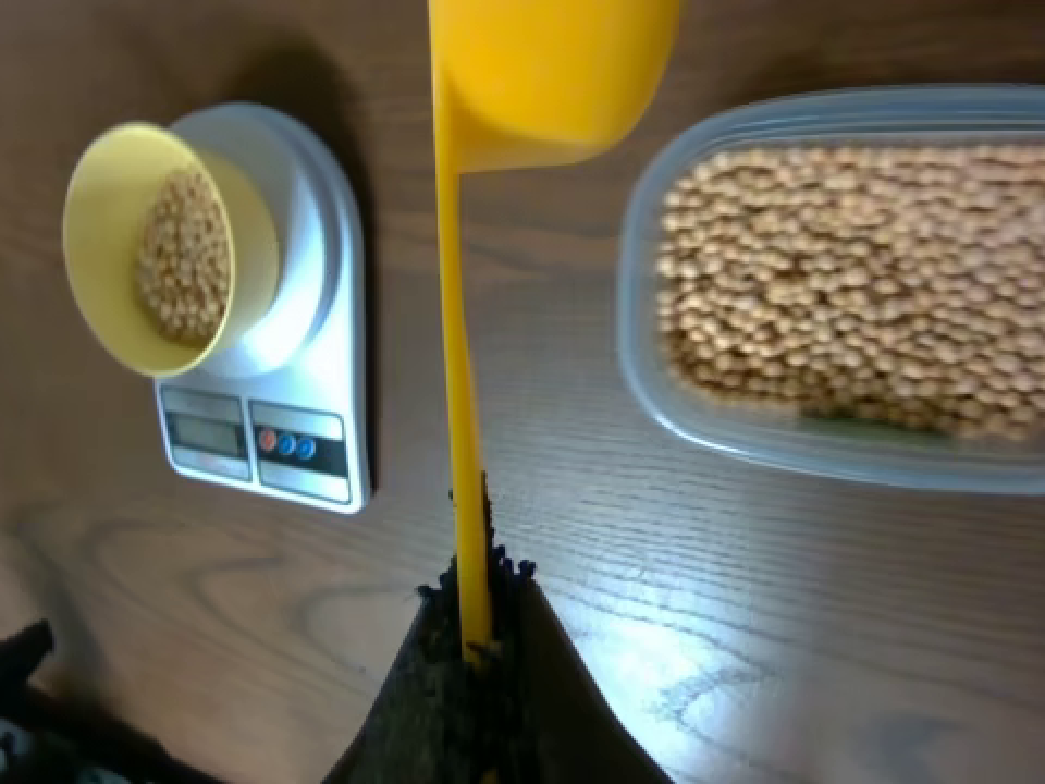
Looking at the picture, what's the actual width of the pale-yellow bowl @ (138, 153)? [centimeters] 12.0 cm
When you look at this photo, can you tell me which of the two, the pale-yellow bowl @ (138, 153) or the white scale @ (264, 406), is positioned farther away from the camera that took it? the white scale
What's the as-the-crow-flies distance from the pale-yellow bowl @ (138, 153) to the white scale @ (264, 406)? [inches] 5.8 in
